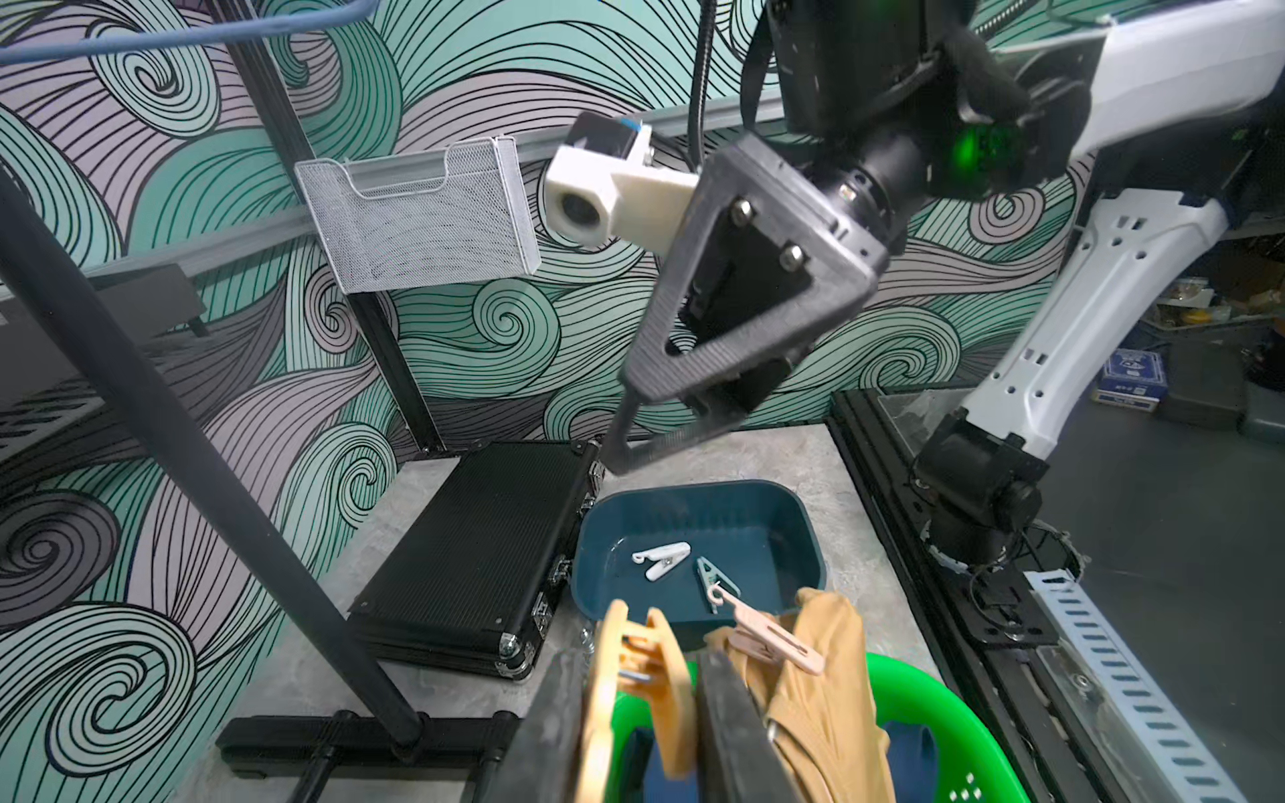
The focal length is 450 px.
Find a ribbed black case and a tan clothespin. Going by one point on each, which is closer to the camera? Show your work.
Ribbed black case: at (457, 600), depth ≈ 45.7 cm
Tan clothespin: at (760, 637), depth ≈ 29.2 cm
Compare the depths: 29.2 < 45.7
Answer: tan clothespin
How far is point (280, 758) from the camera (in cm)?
40.1
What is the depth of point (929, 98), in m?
0.197
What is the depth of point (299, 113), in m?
0.594
